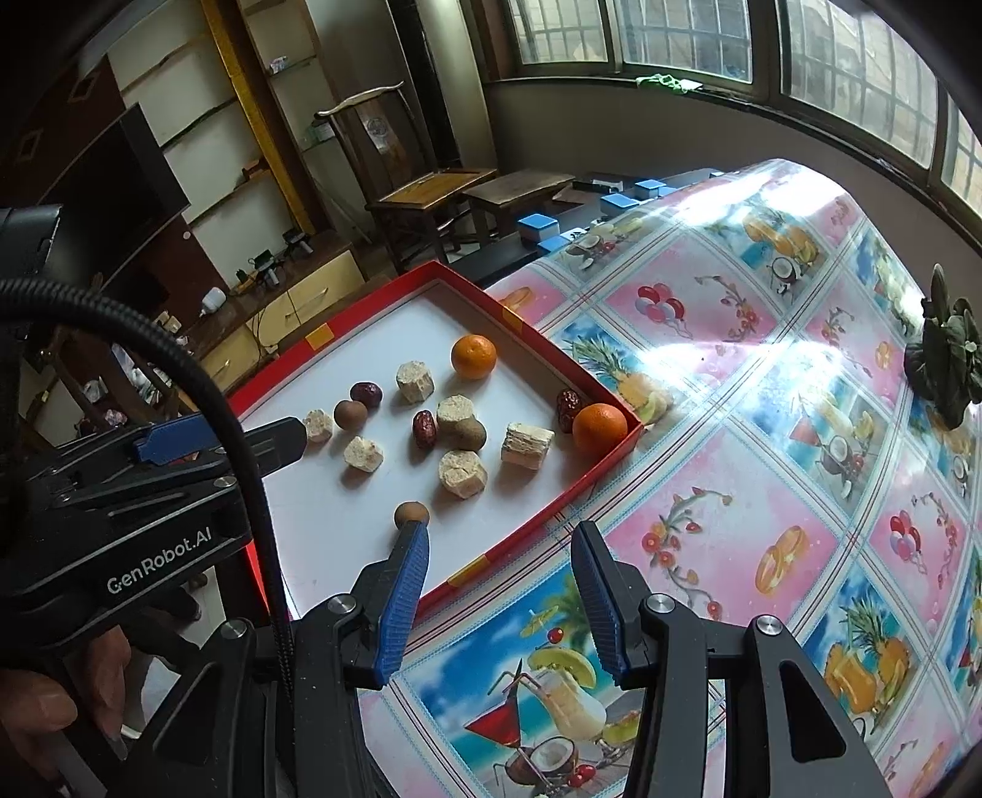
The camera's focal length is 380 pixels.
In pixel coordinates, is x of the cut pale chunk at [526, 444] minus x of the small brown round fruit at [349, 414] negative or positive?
positive
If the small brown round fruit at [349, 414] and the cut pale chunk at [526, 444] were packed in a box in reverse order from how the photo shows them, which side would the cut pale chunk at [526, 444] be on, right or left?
left
